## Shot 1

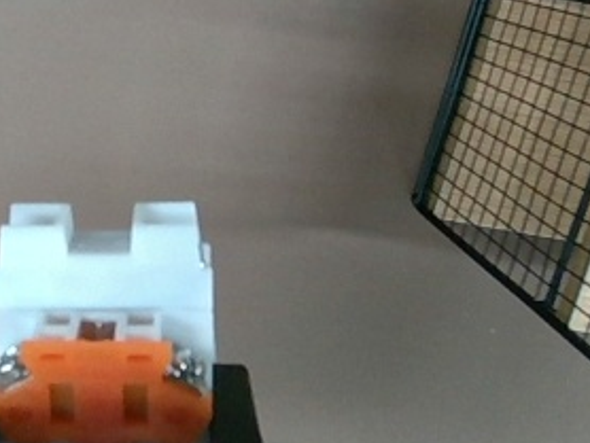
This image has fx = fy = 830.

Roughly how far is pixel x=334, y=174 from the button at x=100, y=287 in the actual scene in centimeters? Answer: 40.5 centimeters
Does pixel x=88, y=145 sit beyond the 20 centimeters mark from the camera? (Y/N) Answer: Y
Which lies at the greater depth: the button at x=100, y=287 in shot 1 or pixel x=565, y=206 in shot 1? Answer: pixel x=565, y=206 in shot 1
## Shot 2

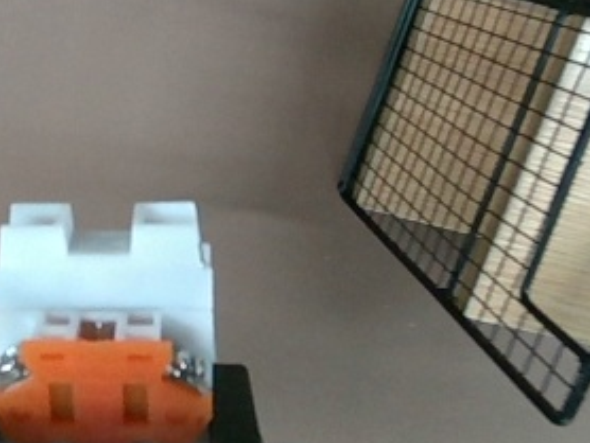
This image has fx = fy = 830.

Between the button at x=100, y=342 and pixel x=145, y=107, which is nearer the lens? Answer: the button at x=100, y=342
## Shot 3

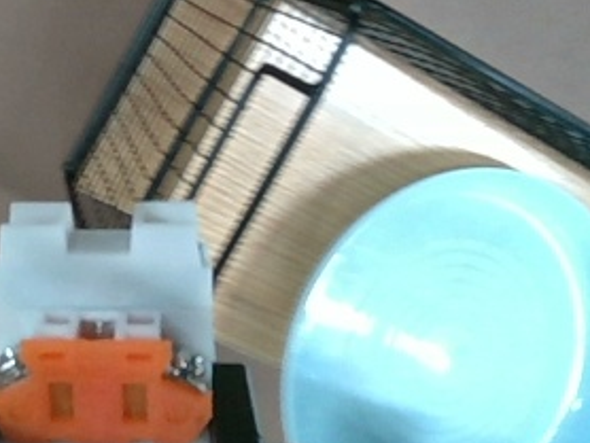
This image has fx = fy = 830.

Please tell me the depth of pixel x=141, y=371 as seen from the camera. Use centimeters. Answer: 13.4 centimeters
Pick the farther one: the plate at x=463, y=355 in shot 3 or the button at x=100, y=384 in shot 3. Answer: the plate
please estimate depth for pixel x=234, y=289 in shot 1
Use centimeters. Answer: 55.4 centimeters
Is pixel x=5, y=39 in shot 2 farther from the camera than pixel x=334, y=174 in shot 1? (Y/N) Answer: N
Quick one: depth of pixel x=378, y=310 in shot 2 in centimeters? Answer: 60.1 centimeters
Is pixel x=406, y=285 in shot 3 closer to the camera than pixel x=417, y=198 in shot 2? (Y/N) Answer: Y
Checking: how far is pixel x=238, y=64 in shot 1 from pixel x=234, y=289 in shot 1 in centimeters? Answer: 15.1 centimeters
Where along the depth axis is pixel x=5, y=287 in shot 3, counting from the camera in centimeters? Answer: 14.0 centimeters
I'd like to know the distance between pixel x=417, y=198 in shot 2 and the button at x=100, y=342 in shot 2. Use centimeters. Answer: 37.6 centimeters
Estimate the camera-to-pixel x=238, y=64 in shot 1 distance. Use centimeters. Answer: 49.7 centimeters
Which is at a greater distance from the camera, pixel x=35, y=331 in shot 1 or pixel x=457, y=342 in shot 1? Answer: pixel x=457, y=342 in shot 1
